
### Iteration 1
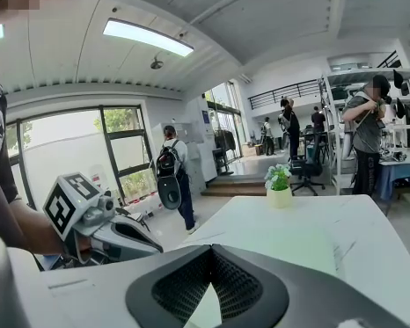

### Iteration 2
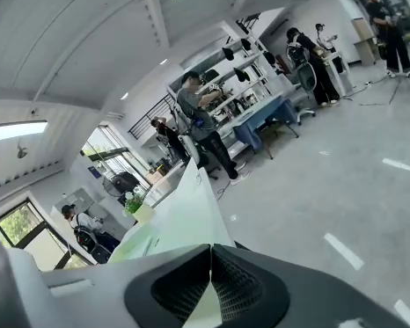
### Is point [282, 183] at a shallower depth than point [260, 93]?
yes

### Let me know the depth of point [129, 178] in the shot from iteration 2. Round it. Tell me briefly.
Looks like 14 feet.

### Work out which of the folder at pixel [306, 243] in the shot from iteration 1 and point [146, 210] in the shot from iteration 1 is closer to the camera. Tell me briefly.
I'd say the folder at pixel [306, 243] in the shot from iteration 1.

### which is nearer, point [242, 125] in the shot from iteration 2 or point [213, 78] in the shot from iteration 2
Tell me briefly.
That's point [242, 125] in the shot from iteration 2.

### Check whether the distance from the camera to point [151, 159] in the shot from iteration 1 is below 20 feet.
yes

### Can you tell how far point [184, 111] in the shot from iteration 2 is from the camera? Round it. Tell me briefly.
The depth is 5 feet.

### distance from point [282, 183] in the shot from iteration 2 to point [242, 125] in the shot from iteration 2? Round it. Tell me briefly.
Somewhere around 3 feet.

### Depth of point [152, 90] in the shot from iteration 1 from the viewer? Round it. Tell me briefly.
Approximately 10 feet.

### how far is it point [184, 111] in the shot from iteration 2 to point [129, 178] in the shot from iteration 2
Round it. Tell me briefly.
approx 13 feet

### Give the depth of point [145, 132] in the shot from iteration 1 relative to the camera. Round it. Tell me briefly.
I'd estimate 10 feet.

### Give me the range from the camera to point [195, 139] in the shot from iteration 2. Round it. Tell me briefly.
Point [195, 139] in the shot from iteration 2 sits about 5 feet away.

